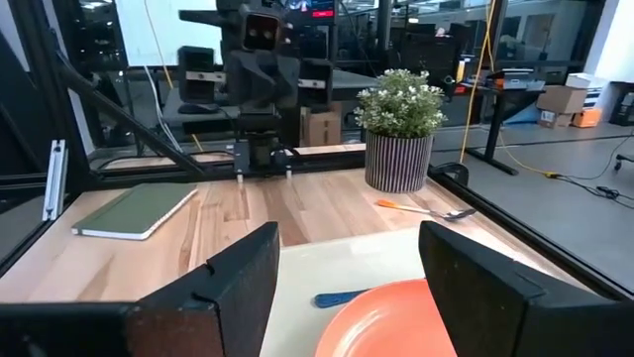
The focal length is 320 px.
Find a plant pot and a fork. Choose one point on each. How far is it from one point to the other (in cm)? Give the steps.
Plant pot: at (397, 157), depth ~ 66.4 cm
Fork: at (452, 216), depth ~ 59.0 cm
Offset across the image ~ 14.1 cm
Depth offset = 66.4 - 59.0 = 7.4 cm
Total distance = sqrt(offset across the image**2 + depth offset**2) = sqrt(14.1**2 + 7.4**2) = 15.9 cm
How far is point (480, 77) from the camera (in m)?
3.272
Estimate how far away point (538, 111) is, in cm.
546.6
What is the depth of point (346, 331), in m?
0.337
